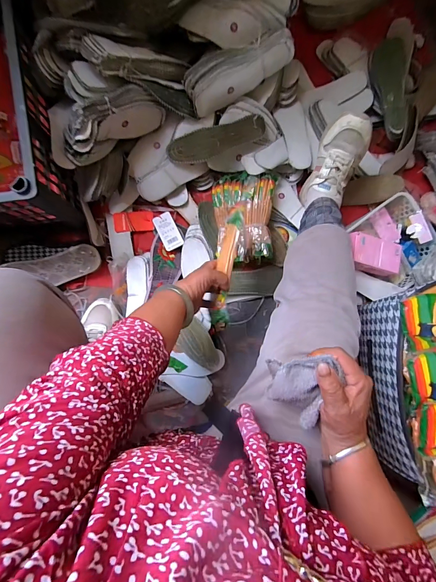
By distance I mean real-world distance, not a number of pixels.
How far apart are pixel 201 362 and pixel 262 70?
646 millimetres

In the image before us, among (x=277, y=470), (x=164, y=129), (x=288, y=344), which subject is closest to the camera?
(x=277, y=470)

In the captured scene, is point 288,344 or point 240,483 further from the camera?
point 288,344

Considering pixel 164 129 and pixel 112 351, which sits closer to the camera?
pixel 112 351

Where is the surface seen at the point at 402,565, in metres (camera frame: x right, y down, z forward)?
(0.177, 0.263, 0.293)

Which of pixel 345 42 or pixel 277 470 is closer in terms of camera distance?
pixel 277 470

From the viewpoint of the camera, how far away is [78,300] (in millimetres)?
737

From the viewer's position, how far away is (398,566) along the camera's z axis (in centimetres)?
29.3

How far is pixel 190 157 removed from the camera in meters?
0.690

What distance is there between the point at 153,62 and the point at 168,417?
2.568 feet

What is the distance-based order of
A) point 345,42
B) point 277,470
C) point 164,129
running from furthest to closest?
point 345,42 > point 164,129 > point 277,470

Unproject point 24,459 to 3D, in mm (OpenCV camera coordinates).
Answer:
(-114, 99, 180)

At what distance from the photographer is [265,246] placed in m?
0.687

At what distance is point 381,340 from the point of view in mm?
510

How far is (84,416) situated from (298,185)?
2.297 feet

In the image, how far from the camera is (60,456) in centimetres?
19.4

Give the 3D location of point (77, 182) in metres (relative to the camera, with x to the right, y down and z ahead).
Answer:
(-0.315, -0.244, 0.687)

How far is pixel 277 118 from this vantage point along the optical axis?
2.439 ft

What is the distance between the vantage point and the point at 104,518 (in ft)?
0.548

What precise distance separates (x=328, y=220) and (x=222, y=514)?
1.746 ft

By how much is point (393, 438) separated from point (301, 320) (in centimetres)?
25.0

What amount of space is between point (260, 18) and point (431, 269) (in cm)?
61.1

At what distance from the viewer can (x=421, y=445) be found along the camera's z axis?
0.418 meters
